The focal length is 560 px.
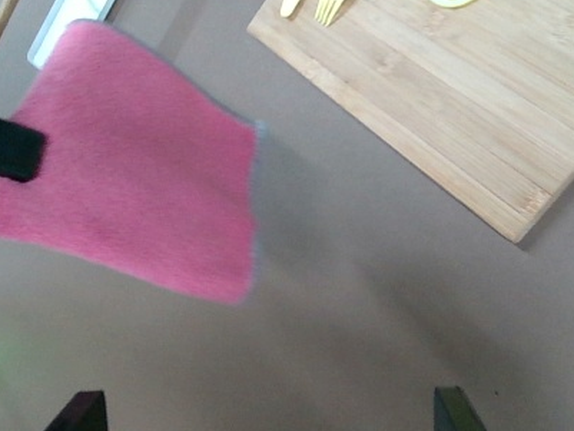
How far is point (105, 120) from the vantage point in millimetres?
353

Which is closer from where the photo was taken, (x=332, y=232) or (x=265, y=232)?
(x=332, y=232)

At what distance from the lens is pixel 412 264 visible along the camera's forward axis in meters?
0.423

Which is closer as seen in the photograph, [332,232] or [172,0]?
[332,232]

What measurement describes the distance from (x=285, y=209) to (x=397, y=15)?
0.627 ft

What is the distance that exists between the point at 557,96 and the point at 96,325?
49.1cm

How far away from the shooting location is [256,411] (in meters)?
0.477

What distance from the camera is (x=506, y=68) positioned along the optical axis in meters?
0.395

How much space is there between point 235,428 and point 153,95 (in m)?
0.290

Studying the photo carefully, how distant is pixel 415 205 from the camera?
16.87 inches

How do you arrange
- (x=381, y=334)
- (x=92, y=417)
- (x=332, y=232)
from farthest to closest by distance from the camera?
(x=332, y=232) → (x=381, y=334) → (x=92, y=417)

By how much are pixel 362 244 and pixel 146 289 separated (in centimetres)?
24.1

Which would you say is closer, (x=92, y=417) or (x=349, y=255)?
(x=92, y=417)

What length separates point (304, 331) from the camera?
46.4 cm

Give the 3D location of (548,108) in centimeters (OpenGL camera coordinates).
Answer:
(18.3, 7.5, -37.5)

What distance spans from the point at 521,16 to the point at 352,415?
0.327 metres

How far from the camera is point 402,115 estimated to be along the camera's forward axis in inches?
17.15

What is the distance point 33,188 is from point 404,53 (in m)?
0.292

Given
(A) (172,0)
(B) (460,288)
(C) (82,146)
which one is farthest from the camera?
(A) (172,0)

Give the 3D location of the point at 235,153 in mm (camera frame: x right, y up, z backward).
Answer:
(-40, 49, -437)

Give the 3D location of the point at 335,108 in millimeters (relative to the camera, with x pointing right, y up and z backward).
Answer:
(43, 94, -481)

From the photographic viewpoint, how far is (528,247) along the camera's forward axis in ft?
1.243

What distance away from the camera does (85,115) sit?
34.7cm
